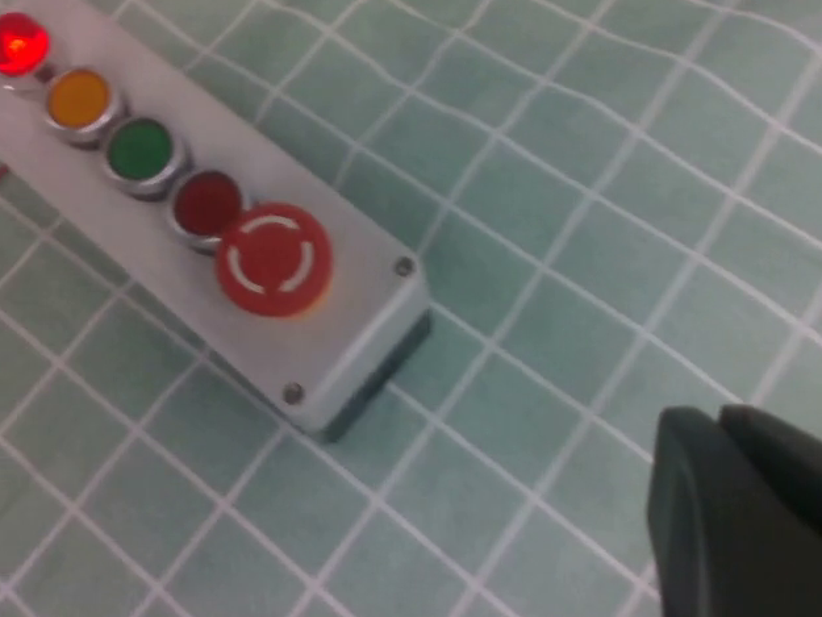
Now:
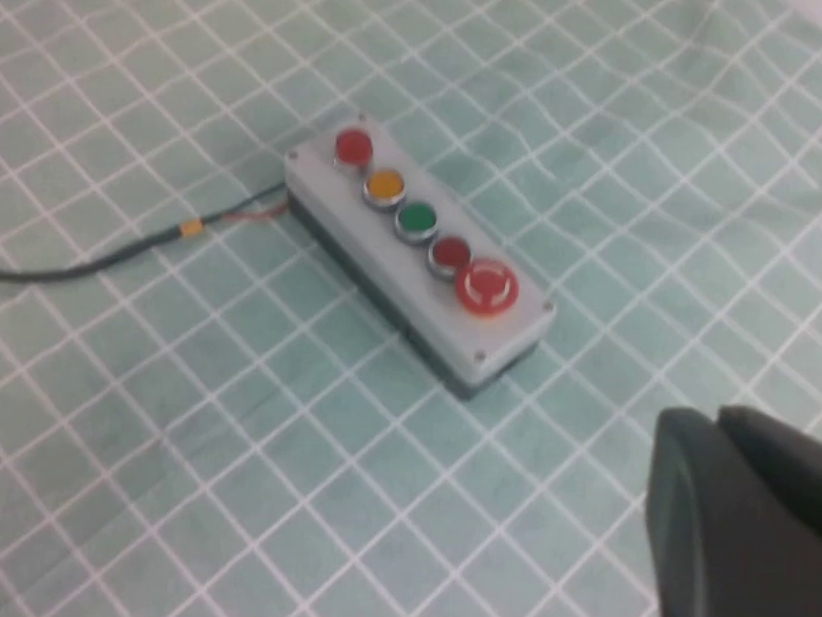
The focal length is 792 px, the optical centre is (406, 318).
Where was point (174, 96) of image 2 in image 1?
out of view
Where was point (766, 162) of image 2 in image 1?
out of view
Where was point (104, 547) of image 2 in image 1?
out of view
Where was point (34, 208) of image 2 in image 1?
out of view
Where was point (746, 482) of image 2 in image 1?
on the gripper
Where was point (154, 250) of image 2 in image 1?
out of view
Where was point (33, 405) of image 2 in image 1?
out of view
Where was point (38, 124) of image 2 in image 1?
out of view
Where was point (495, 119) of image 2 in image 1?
out of view
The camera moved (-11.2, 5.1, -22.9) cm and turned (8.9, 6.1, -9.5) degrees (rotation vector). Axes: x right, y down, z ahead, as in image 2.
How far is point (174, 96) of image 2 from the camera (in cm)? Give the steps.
In image 1: out of view, so can't triangulate
Depth ≈ 63.0 cm
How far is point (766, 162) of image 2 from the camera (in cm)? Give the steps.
In image 1: out of view, so can't triangulate
Depth ≈ 63.4 cm
